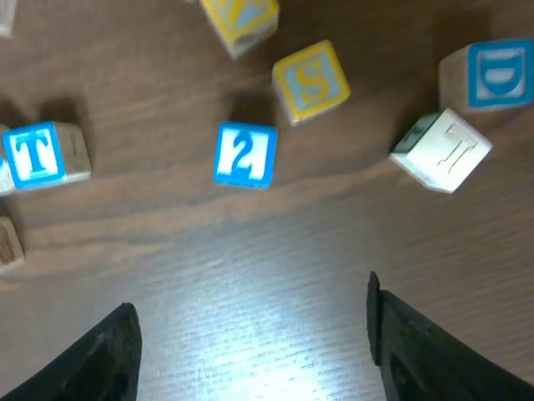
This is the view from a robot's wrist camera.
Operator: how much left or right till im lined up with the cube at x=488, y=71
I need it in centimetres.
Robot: 11.6 centimetres to the right.
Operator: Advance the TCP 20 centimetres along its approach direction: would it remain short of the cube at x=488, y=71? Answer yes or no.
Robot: No.
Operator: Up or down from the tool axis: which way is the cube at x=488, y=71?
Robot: Up.
